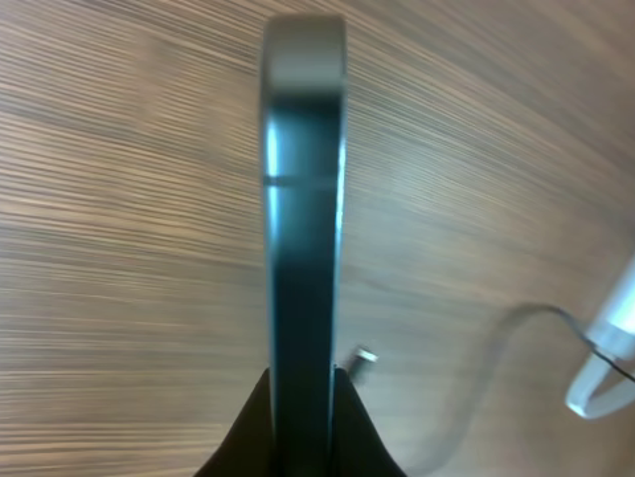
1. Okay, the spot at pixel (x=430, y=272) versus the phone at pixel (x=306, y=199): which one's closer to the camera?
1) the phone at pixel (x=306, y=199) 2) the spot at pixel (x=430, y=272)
1
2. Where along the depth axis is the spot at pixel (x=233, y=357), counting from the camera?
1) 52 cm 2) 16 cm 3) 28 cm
3
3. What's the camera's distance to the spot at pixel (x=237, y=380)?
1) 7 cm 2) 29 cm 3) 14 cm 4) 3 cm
2
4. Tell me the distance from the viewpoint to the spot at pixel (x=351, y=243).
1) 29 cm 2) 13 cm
1
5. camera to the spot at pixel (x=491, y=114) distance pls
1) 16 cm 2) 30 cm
2
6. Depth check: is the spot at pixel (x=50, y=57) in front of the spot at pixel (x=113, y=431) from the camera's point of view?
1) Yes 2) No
1
